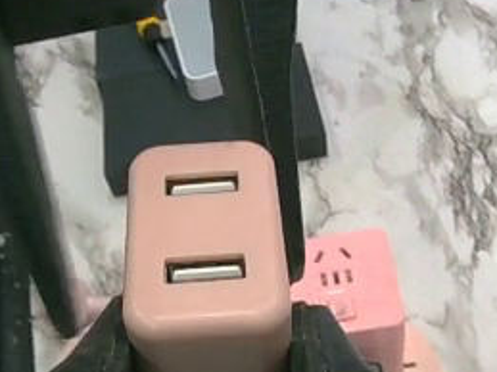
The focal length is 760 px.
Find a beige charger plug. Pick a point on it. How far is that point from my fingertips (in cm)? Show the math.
Where the fingertips would meet: pixel (235, 320), depth ≈ 14.9 cm
Beige charger plug: pixel (206, 279), depth ≈ 11.6 cm
Forward = object depth − fingertip depth = 11.6 − 14.9 = -3.3 cm
Right of the fingertips ≈ -0.3 cm
Down from the fingertips ≈ -1.1 cm
Total distance = √(forward² + right² + down²) = √((-3.3)² + (-0.3)² + (-1.1)²) = 3.5 cm
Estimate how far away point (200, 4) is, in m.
0.596
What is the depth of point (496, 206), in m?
0.504
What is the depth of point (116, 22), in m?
0.184
